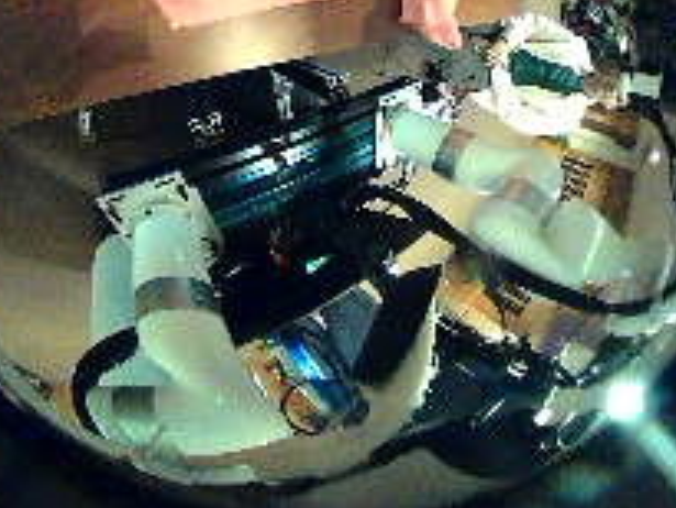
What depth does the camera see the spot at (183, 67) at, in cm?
16.3 centimetres.
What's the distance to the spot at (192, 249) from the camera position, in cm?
31.6 centimetres.
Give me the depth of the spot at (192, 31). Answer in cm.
13.9 centimetres.
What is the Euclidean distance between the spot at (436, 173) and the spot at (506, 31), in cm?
92.4 centimetres.
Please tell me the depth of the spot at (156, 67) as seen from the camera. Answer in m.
0.151 metres.
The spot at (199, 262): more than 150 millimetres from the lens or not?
Yes.
